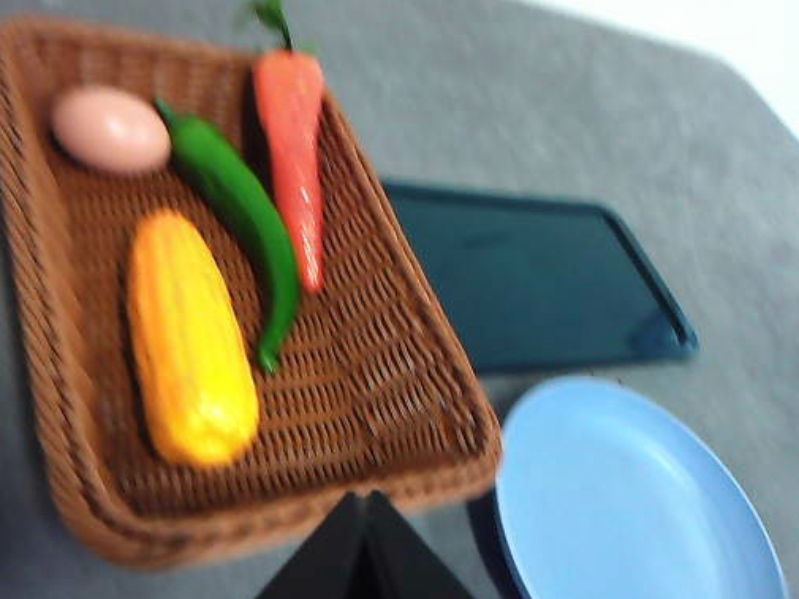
1. Turn the image a quarter turn anticlockwise: which of the corn or the carrot is then nearer the left-hand edge?
the carrot
2. Is it true that the corn is anywhere but the left half of the image?
no
3. If the egg near (109, 128) and the green pepper near (236, 212) got mixed up and traded places, where would the egg near (109, 128) sit relative to the green pepper near (236, 212) afterward, right or left?
right
4. Should a planner that only sees the left half of the picture be able to grasp the corn?
yes
5. To reach the carrot starting at the egg near (109, 128), which would be the wrong way to move in the image, right or left?
left
